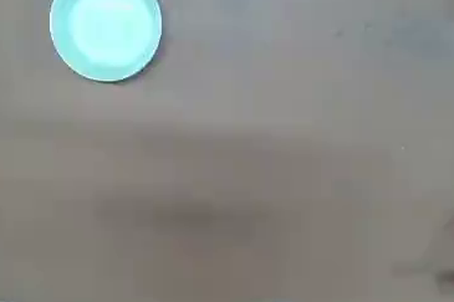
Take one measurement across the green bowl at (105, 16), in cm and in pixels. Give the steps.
Physical span ≈ 12.1 cm
Opposite edges: (50, 23), (161, 23)
Span in pixels = 161 - 50 = 111 px
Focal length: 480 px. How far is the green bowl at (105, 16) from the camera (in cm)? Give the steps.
Distance = focal length * physical span / span in pixels = 480 * 12.1 / 111 = 52.3 cm
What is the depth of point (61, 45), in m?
0.535
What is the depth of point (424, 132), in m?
0.576
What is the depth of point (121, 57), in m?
0.553
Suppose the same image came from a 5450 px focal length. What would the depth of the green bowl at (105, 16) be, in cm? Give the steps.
Distance = focal length * physical span / span in pixels = 5450 * 12.1 / 111 = 594.1 cm
